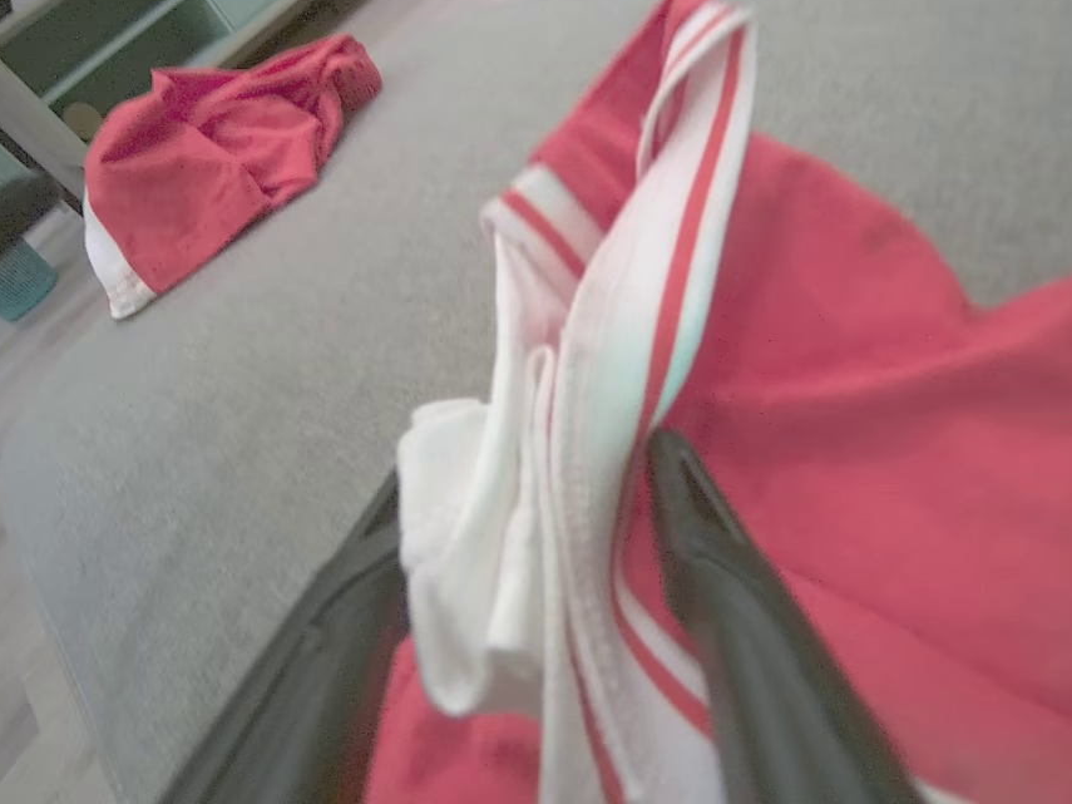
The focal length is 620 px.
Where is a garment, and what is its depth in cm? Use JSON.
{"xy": [212, 149], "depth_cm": 34.3}
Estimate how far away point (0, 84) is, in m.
1.55
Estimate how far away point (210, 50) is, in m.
1.83
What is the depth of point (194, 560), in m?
0.22
